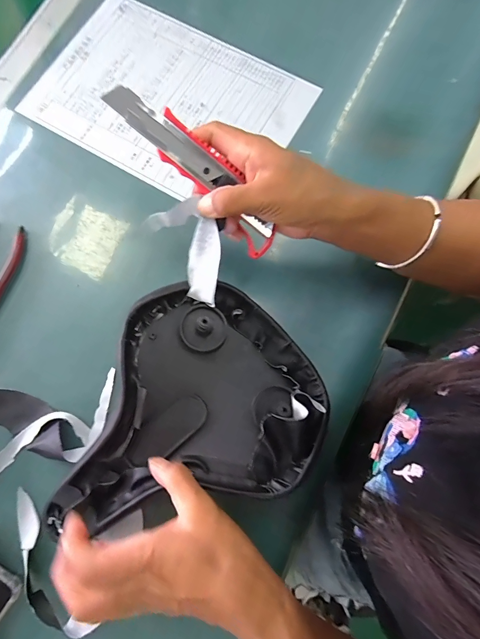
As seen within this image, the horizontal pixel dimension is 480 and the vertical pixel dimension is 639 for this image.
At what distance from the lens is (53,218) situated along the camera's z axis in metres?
0.334

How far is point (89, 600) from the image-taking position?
174 millimetres

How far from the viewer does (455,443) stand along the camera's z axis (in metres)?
0.200

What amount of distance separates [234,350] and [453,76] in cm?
43.1

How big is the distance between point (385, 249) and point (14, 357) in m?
0.364

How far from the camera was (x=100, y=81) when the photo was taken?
38.7 centimetres

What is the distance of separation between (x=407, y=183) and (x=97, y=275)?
37.7 cm

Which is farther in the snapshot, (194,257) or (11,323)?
(11,323)

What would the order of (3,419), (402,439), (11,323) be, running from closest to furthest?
(402,439) < (3,419) < (11,323)

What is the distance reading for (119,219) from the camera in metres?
0.346

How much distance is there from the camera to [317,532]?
1.314ft

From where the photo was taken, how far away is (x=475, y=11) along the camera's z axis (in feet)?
1.642

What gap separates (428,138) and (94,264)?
403mm

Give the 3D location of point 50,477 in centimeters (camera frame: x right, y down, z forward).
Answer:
(-17.7, 14.6, 26.4)

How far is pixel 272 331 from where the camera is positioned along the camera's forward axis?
0.298m

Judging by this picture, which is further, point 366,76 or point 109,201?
point 366,76

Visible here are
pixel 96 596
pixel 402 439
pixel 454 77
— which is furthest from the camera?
pixel 454 77

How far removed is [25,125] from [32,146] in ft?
0.089

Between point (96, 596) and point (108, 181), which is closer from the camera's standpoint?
point (96, 596)

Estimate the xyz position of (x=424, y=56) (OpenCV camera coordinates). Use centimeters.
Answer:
(20.3, -30.6, 45.7)

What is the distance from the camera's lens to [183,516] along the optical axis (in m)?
0.203

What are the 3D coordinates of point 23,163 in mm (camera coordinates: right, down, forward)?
(-252, -177, 346)

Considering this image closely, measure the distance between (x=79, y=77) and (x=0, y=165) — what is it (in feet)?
0.473
